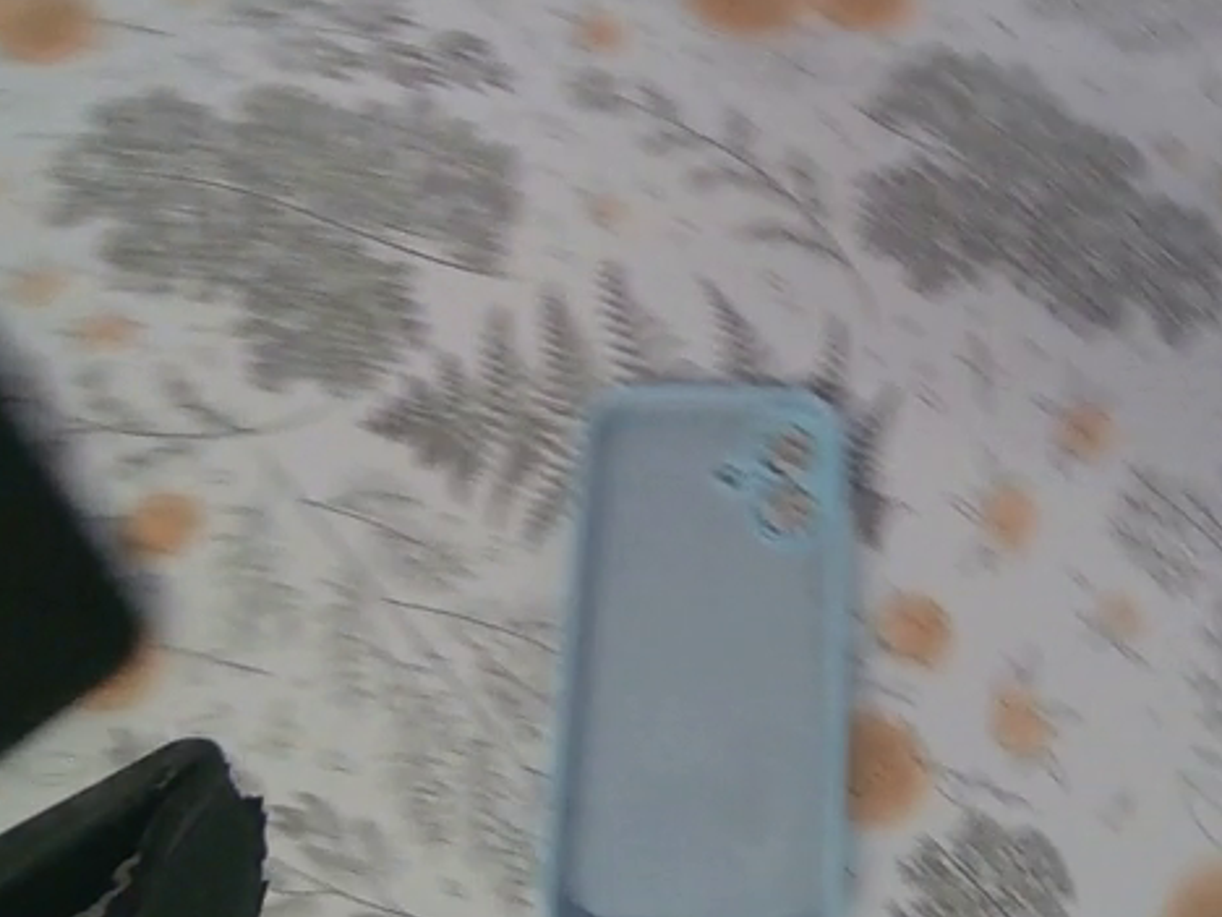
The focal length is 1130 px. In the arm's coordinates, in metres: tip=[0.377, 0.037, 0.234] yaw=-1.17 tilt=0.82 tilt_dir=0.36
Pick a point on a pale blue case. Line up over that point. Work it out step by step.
Pale blue case: pixel (698, 819)
Going straight down, the gripper lands at: (770, 826)
Offset right in the picture ≈ -0.020 m
Offset up in the picture ≈ 0.002 m
Picture right, in the arm's axes = (cos(yaw), sin(yaw)) = (cos(-1.17), sin(-1.17)) = (0.390, -0.921)
Picture up, in the arm's axes = (-sin(yaw), cos(yaw)) = (0.921, 0.390)
Move = offset right × picture right + offset up × picture up = -0.020 × (0.390, -0.921) + 0.002 × (0.921, 0.390) = (-0.006, 0.019) m
New position = tip + move = (0.377, 0.037) + (-0.006, 0.019) = (0.371, 0.056) m
Distance to move = √((-0.006)² + 0.019²) = 0.01992 m
Lined up already (within 0.02 m)? 0.01992 < 0.02, so yes
